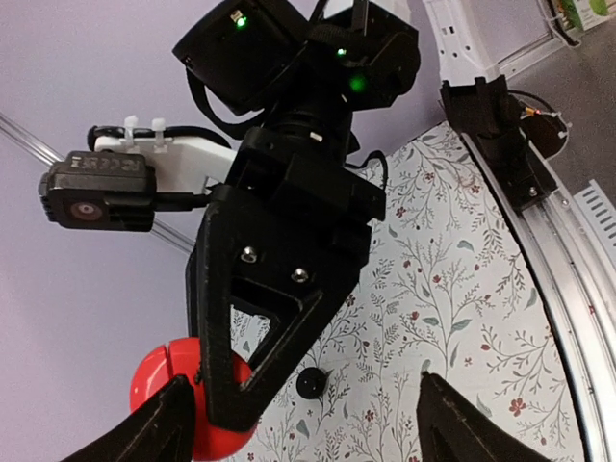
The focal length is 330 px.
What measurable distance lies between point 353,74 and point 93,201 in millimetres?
162

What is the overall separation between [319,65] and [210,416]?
0.633 ft

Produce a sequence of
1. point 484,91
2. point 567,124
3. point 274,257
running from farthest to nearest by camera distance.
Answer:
point 567,124 > point 484,91 > point 274,257

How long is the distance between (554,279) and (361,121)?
17.97 inches

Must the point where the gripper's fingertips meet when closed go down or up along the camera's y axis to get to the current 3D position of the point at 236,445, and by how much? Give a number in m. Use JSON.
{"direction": "down", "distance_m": 0.026}

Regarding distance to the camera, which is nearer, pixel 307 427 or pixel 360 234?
pixel 360 234

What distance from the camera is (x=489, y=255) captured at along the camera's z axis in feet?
1.209

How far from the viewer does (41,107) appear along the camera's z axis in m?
0.557

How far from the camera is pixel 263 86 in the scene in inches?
6.66

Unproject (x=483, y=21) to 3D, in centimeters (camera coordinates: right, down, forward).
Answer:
(31.9, -36.7, 45.0)

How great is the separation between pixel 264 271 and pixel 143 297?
28.55 inches

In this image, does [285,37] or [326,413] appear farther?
[326,413]

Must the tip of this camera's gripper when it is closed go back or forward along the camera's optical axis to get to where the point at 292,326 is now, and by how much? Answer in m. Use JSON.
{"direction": "forward", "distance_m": 0.027}

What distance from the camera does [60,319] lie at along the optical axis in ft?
1.748

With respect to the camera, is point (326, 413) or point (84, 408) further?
point (84, 408)

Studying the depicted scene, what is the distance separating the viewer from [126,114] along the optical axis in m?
0.596

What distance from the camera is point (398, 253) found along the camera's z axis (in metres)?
0.477

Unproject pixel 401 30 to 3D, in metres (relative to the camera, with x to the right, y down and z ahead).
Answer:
(0.069, -0.140, 0.199)

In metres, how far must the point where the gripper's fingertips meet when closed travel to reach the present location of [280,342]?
0.027

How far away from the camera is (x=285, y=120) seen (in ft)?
0.577

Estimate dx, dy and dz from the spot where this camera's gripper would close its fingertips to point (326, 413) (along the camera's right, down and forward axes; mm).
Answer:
(30, 210, 316)

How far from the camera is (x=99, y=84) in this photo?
538 millimetres

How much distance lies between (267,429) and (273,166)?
19.30 inches

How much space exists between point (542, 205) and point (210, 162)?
0.395 metres

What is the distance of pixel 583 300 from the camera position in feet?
0.836

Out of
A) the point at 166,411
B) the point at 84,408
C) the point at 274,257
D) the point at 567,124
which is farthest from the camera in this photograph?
the point at 84,408

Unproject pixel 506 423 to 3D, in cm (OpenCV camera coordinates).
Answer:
(20.7, 20.1, 25.2)
